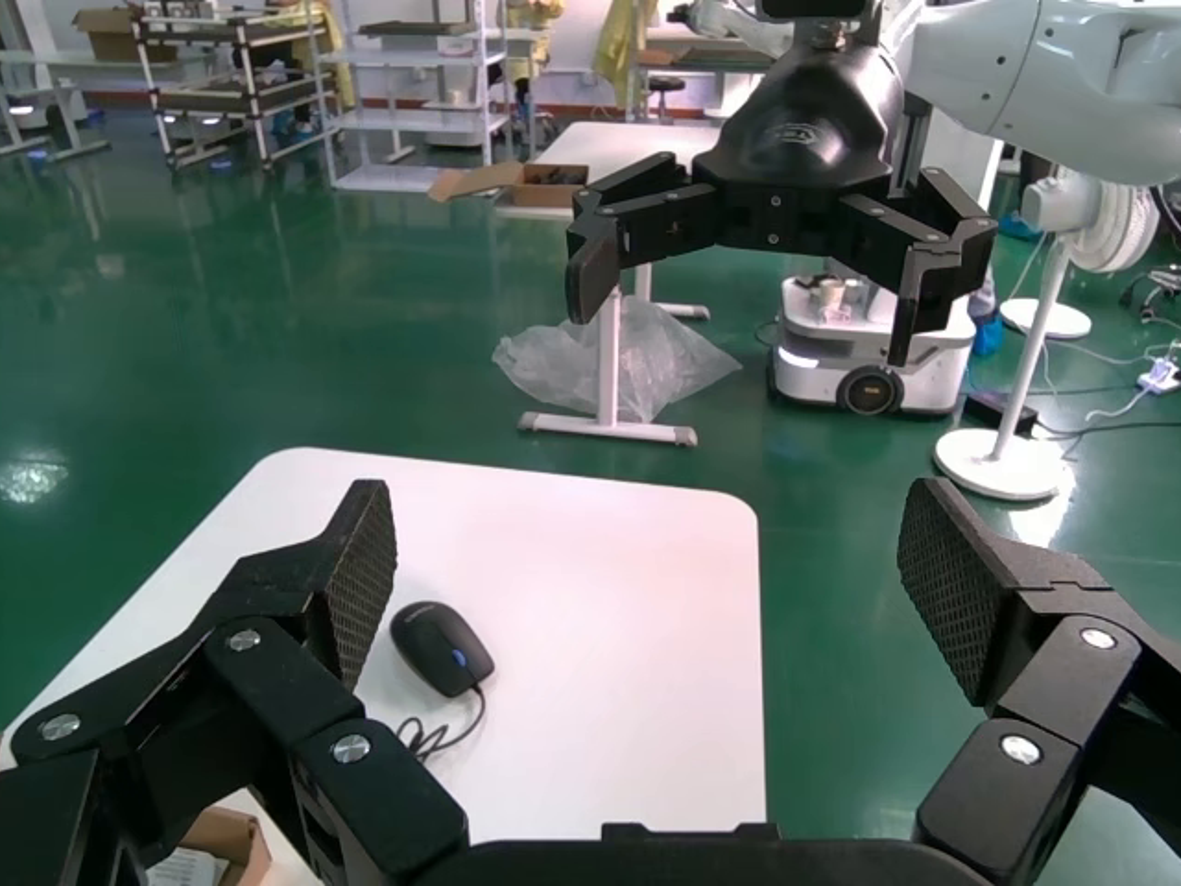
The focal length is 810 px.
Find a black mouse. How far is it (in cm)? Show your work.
Location: (445, 654)
Edge pixels: (408, 606), (469, 685)
Size in the image = √((469 − 408)² + (685 − 606)²) = 100 px
Actual size ≈ 7.9 cm
Distance from the camera = focal length × actual size ÷ size in the image = 810 × 7.9 ÷ 100 = 64.0 cm
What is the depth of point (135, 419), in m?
2.420
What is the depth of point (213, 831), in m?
0.509
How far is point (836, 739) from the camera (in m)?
1.449
